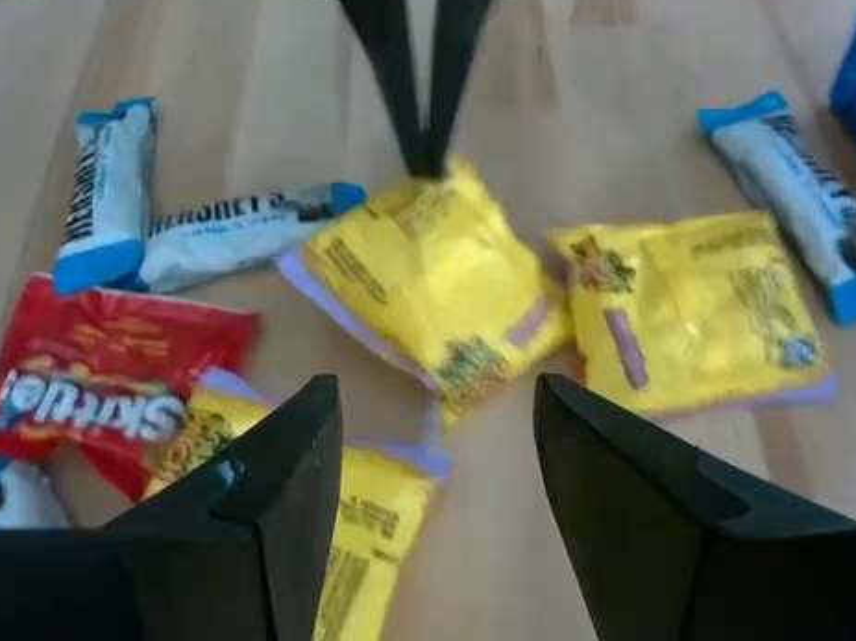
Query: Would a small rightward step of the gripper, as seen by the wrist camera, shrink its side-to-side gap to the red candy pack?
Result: no
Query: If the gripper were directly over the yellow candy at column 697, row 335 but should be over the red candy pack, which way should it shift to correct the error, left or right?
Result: left
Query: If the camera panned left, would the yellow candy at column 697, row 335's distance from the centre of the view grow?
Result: yes
